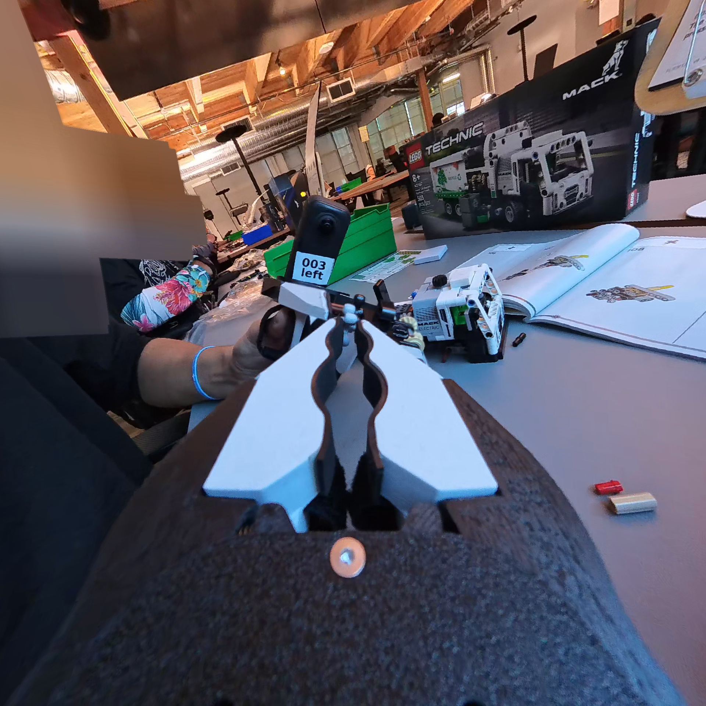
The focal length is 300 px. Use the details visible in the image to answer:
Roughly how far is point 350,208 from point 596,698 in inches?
202.88

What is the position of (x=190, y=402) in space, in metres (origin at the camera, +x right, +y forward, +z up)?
(-0.226, 0.411, -0.068)

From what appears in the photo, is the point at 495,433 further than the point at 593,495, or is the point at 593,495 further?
the point at 593,495

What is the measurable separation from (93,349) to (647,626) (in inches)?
21.11

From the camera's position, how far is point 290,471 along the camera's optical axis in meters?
0.07

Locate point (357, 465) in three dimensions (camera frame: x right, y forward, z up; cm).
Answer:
(0.4, 21.8, -8.3)

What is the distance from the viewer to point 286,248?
0.79m

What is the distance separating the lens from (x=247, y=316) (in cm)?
71.1

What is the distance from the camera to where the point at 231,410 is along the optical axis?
84mm

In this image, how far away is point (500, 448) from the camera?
2.86 inches

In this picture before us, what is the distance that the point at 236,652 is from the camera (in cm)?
4.0

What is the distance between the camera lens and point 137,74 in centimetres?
294.1

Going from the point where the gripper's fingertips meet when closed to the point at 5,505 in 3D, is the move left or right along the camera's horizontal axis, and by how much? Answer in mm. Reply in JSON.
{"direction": "left", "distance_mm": 249}

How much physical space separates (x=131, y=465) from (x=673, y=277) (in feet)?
1.92

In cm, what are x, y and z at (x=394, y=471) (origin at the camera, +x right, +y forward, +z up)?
(1.0, 6.8, -2.7)

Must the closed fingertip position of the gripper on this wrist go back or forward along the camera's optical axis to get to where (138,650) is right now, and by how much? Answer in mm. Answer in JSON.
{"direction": "back", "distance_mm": 112}

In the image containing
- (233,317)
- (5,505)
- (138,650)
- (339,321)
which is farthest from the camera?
(233,317)

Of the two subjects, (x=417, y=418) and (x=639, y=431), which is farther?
(x=639, y=431)

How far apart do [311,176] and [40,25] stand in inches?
138.76

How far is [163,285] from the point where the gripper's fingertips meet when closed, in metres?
1.00

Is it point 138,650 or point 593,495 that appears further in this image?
point 593,495

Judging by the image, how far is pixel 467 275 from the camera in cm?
25.4

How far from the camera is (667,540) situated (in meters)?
0.12

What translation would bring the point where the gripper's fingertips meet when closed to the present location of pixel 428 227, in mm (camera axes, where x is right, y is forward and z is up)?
(166, 494, 259)

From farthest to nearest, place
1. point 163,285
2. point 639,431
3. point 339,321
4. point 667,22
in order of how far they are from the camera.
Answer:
1. point 163,285
2. point 667,22
3. point 639,431
4. point 339,321

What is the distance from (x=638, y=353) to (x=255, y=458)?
10.38 inches

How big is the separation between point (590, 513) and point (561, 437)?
0.05 metres
